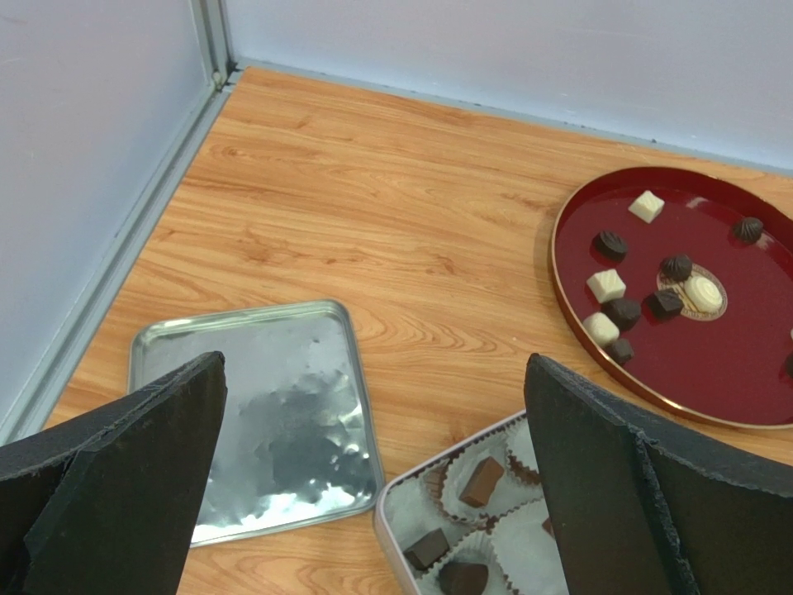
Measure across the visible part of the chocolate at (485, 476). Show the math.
Physical span ≈ 3.8 cm
Edges: (470, 505), (495, 460)
Apparent span = √((495 - 470)² + (505 - 460)²) = 51 px
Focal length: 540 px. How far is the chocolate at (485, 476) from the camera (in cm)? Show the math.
Distance = focal length × physical span / apparent span = 540 × 3.8 / 51 = 40.2 cm
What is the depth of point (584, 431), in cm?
10.5
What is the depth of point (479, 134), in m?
0.64
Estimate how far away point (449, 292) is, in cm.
51.3
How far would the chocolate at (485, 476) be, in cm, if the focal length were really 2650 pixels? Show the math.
Distance = focal length × physical span / apparent span = 2650 × 3.8 / 51 = 197.5 cm
